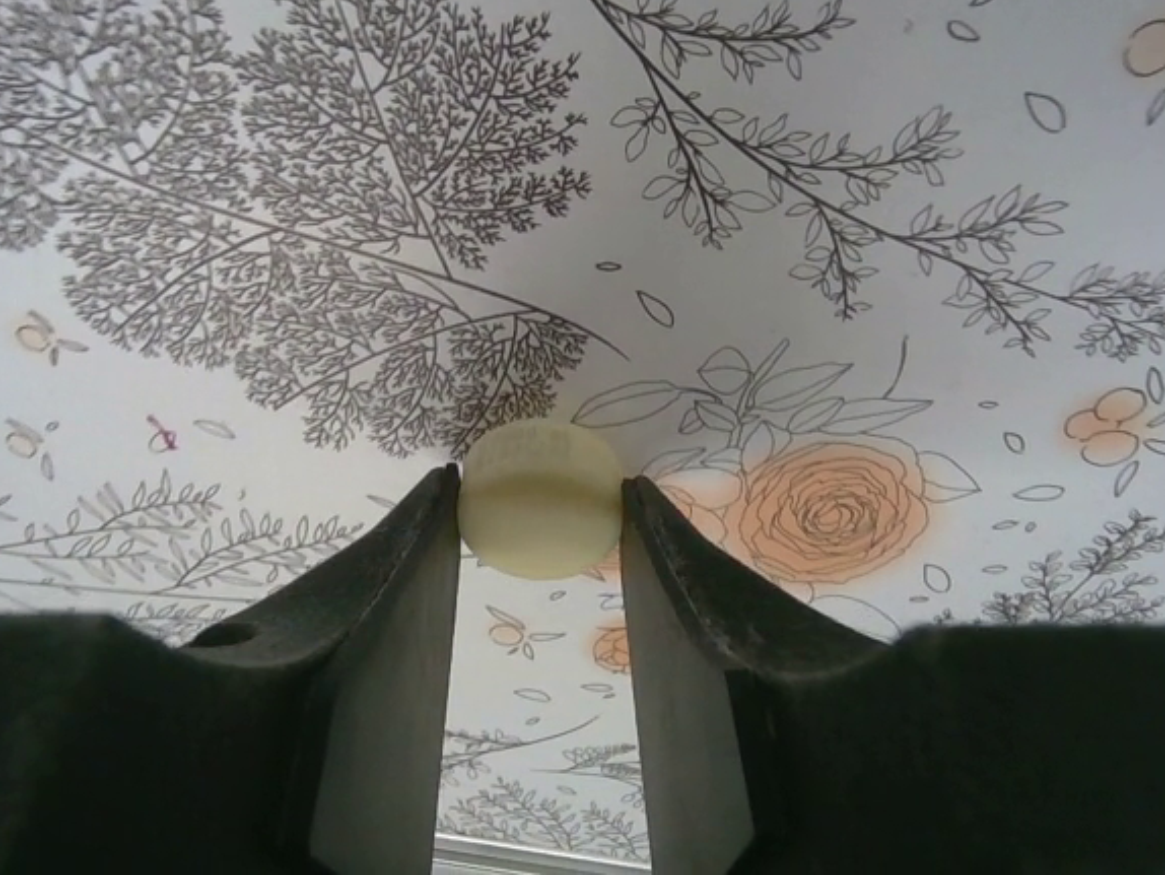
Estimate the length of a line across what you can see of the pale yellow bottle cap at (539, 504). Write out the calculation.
Real size ≈ 2.8 cm
Edges: (537, 577), (543, 421)
Size in the image = √((543 - 537)² + (577 - 421)²) = 156 px
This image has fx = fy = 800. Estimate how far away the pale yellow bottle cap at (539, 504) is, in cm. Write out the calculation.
Distance = focal length × real size / size in the image = 800 × 2.8 / 156 = 14.4 cm
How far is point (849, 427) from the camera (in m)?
0.147
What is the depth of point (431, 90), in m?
0.117
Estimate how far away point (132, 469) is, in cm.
16.3
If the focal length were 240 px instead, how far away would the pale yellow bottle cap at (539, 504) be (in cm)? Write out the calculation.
Distance = focal length × real size / size in the image = 240 × 2.8 / 156 = 4.3 cm
